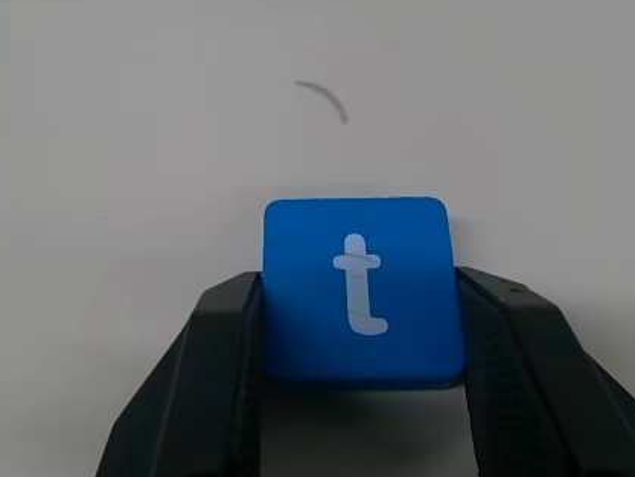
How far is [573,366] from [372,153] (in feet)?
0.21

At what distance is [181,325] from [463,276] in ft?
0.17

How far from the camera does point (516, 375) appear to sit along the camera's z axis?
70 mm

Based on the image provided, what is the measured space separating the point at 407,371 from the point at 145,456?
41 millimetres

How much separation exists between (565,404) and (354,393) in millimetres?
47

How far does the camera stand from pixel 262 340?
9.0cm

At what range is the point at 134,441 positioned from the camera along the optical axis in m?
0.06

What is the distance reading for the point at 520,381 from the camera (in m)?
0.07

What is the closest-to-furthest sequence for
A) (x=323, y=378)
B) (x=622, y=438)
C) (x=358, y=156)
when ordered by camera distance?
1. (x=622, y=438)
2. (x=323, y=378)
3. (x=358, y=156)

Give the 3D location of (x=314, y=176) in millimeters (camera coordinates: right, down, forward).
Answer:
(-1, -13, 121)

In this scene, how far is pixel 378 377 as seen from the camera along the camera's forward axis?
89mm

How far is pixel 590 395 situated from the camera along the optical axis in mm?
66

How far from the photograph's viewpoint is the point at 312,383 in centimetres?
8.9

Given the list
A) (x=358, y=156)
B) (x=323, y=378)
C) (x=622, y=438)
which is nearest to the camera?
(x=622, y=438)

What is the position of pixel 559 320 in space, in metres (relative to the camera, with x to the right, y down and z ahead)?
(0.030, 0.010, 0.075)

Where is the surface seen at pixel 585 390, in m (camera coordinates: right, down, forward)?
(0.029, 0.017, 0.066)

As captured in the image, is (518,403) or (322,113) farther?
(322,113)

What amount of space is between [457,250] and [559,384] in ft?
0.17

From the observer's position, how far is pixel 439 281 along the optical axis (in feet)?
0.31

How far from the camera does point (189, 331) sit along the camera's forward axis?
0.07 m

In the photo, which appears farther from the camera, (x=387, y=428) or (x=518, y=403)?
(x=387, y=428)
